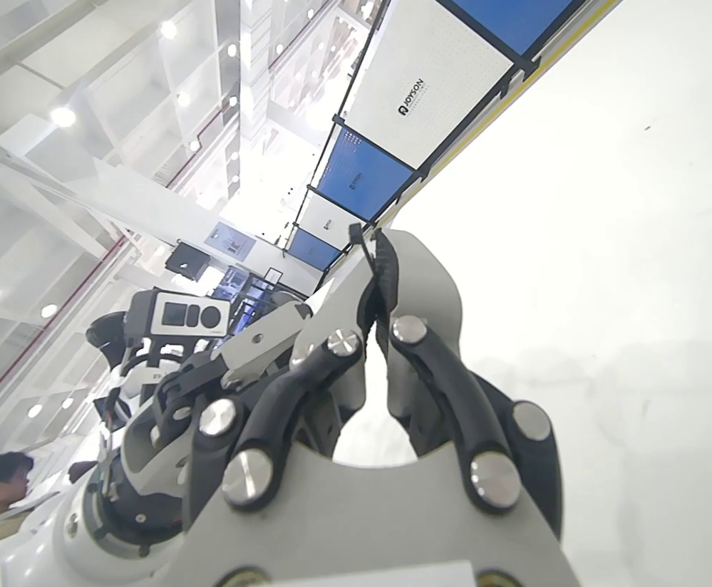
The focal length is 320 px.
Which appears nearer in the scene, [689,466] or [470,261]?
[689,466]

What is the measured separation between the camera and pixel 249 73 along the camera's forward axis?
4.603 meters

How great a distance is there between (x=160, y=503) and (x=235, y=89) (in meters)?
5.996

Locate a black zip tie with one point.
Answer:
[356, 238]

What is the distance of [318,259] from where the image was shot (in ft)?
14.957

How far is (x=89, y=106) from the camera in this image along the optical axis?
3628 mm

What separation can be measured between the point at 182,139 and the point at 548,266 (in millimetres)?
5661

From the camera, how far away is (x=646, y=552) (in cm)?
11.2

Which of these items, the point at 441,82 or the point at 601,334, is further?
the point at 441,82

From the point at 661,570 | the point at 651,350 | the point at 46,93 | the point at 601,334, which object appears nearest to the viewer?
the point at 661,570

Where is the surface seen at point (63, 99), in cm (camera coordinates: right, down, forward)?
(-273.9, -187.1, 320.3)

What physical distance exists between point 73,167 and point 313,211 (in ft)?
8.183

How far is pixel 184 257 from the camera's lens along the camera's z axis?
4.169 meters

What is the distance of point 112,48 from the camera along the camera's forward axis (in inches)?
127.30

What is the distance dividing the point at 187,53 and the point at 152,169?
161.0 cm

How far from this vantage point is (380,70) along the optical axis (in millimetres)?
2090

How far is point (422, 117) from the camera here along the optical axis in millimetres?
2297

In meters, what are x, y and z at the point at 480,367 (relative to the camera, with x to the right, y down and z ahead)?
(0.095, 0.054, 0.237)
